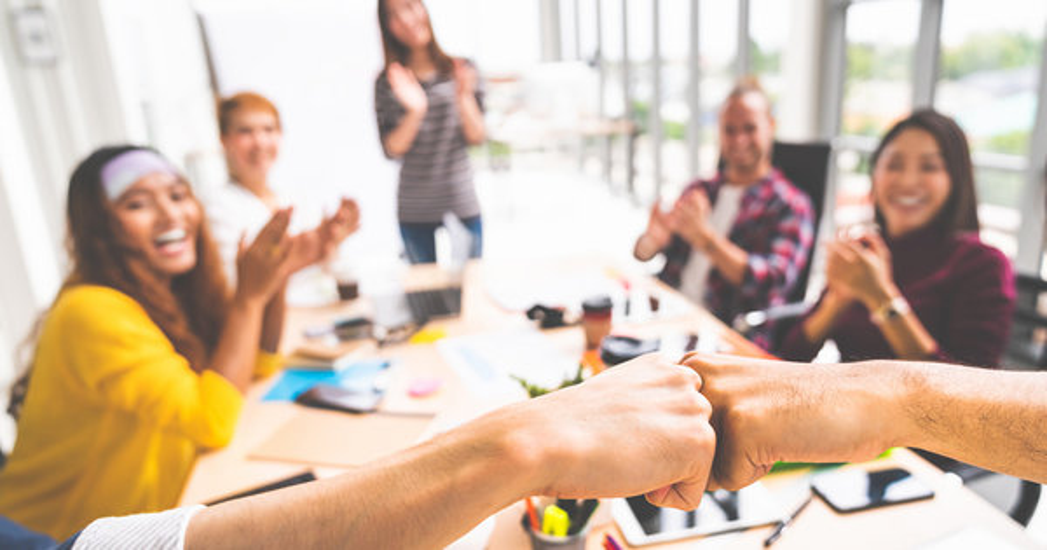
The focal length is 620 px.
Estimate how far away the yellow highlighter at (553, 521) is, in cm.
83.3
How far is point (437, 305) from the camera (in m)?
1.896
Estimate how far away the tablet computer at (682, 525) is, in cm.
91.3
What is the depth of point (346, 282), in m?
2.002
